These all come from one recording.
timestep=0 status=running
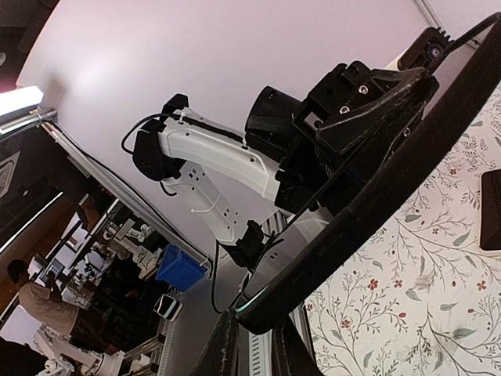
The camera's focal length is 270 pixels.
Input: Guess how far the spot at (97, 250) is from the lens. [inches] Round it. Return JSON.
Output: {"answer_in": 129}
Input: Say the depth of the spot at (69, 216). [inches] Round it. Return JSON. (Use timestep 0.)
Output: {"answer_in": 162}
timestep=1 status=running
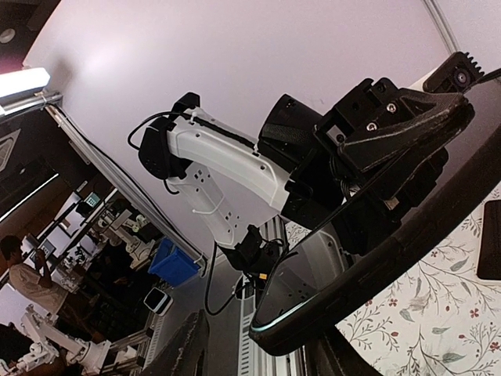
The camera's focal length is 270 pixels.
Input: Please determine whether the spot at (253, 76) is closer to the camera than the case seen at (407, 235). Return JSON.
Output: {"answer": false}
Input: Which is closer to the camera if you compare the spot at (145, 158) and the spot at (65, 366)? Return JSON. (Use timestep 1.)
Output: {"answer": "spot at (145, 158)"}
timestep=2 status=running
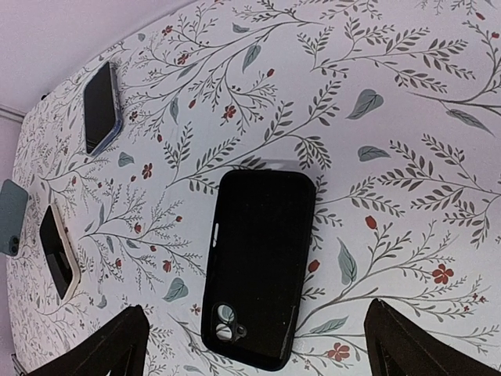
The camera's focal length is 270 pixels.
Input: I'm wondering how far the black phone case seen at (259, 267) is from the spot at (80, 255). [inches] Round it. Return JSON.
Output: {"answer_in": 11}
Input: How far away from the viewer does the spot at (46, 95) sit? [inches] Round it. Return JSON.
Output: {"answer_in": 20}
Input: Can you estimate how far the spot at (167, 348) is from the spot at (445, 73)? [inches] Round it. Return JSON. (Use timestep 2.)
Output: {"answer_in": 14}
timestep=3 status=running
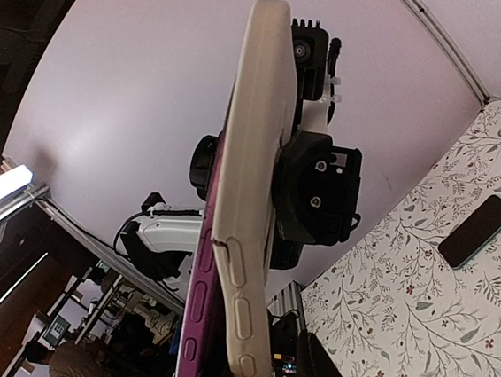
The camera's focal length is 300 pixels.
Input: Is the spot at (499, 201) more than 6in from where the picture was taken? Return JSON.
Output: {"answer": true}
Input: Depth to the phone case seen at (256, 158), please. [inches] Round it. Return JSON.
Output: {"answer_in": 3}
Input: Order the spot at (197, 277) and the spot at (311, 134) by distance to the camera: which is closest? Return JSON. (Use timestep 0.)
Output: {"answer": "spot at (311, 134)"}
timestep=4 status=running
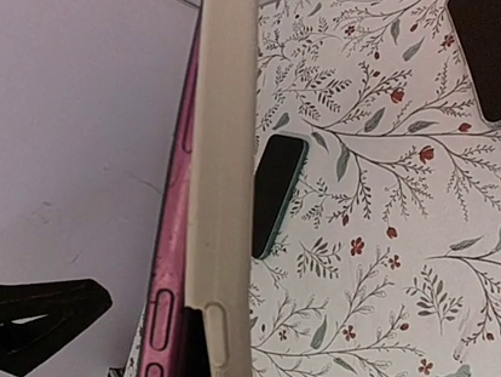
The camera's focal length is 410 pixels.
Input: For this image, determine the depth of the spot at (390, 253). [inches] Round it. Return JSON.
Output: {"answer_in": 13}
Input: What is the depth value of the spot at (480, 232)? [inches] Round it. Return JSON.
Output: {"answer_in": 11}
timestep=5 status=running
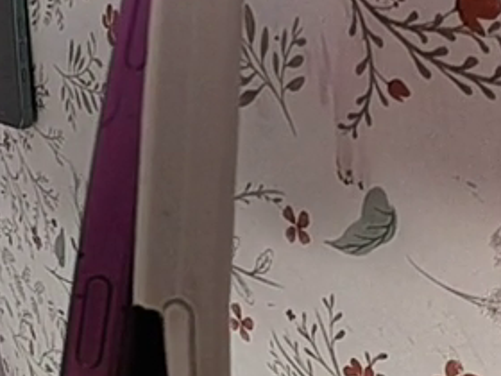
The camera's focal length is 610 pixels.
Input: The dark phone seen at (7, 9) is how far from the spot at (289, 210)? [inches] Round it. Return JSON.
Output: {"answer_in": 10}
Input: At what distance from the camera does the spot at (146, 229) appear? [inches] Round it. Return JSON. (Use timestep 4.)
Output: {"answer_in": 29}
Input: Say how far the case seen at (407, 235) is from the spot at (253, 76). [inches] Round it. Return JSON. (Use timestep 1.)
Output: {"answer_in": 25}
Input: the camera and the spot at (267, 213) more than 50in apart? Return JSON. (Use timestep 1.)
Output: {"answer": false}
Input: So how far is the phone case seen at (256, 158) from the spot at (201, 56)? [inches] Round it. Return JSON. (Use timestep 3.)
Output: {"answer_in": 25}
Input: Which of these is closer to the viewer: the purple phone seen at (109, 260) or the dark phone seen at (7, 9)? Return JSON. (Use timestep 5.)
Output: {"answer": "purple phone"}
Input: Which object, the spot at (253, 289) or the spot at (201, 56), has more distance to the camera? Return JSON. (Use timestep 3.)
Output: {"answer": "spot at (201, 56)"}
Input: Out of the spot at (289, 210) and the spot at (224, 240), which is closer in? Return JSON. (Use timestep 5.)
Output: {"answer": "spot at (224, 240)"}
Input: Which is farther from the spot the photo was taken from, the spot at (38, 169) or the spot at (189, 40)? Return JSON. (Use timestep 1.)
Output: {"answer": "spot at (38, 169)"}
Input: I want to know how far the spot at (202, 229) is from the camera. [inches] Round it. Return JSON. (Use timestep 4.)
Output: {"answer_in": 3}
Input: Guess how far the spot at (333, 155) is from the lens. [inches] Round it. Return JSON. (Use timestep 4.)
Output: {"answer_in": 17}
